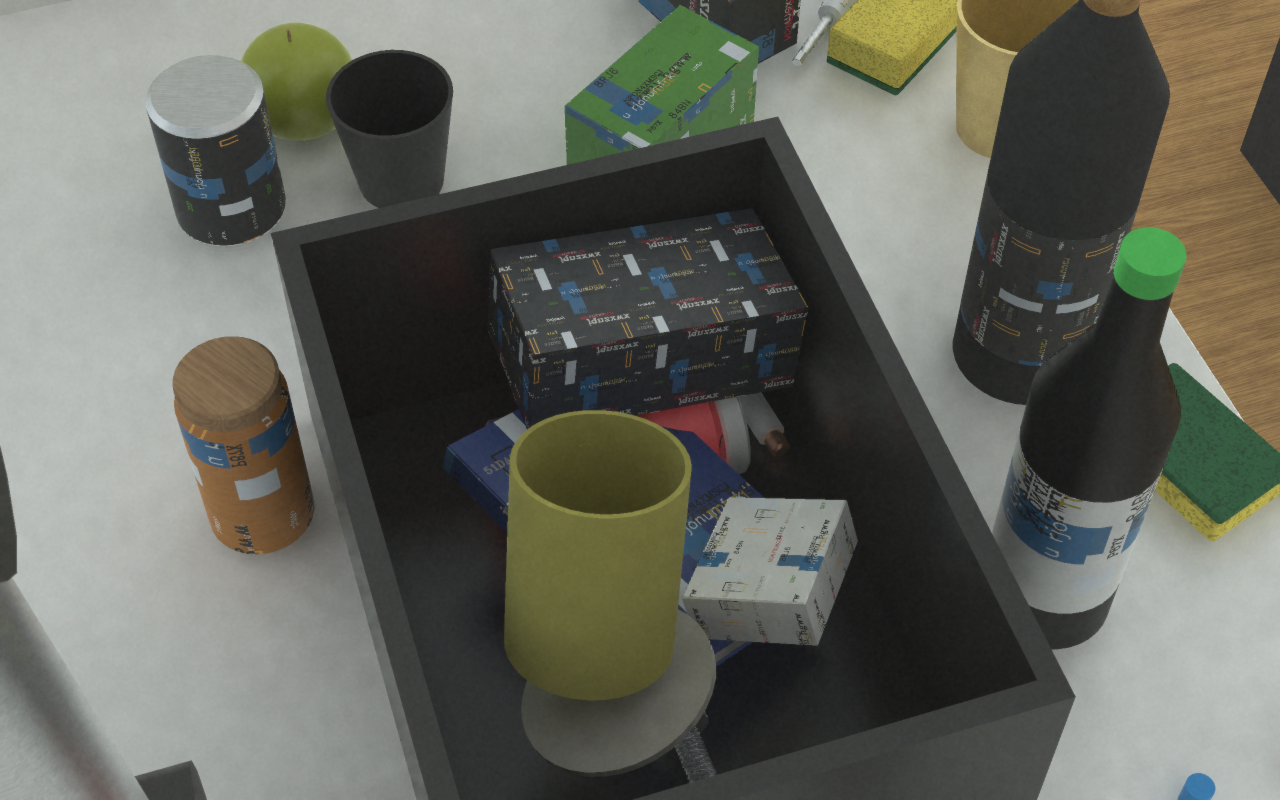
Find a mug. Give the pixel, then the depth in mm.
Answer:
(594, 566), 906 mm

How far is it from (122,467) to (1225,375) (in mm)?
1587

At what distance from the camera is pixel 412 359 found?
1.19 meters

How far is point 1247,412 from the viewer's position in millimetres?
2363

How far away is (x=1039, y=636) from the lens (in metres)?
0.93

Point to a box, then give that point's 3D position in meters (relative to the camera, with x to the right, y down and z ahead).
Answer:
(772, 570), at (0.068, 0.088, 1.007)

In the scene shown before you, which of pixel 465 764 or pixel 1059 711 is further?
pixel 465 764

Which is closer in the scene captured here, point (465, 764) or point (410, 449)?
point (465, 764)

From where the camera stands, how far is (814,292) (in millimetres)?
1110

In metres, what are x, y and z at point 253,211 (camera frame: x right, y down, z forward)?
(-0.254, -0.124, 1.283)

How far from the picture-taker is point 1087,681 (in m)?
1.11

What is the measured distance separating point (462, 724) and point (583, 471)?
0.20 meters

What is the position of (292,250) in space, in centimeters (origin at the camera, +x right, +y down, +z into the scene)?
(-19.1, -8.2, 107.7)

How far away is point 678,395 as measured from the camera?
3.669ft

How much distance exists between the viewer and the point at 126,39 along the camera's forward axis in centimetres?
142.6

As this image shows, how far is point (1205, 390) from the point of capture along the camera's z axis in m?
1.20

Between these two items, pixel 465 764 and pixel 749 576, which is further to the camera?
pixel 465 764

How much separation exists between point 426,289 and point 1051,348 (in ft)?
1.24

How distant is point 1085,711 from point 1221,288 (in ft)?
4.93
